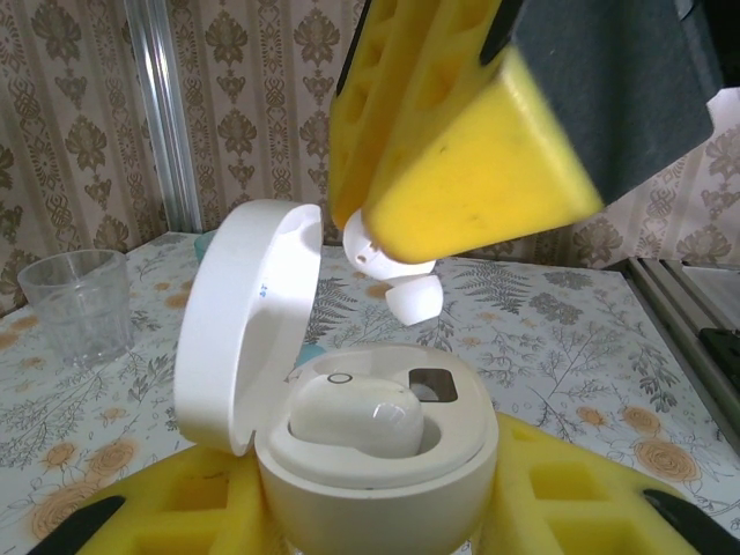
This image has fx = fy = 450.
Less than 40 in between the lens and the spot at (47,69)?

yes

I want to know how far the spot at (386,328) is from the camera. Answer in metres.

0.479

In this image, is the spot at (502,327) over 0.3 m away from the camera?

yes

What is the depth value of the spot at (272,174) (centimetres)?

73.5

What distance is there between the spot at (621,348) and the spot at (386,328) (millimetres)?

236

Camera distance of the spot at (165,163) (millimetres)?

741

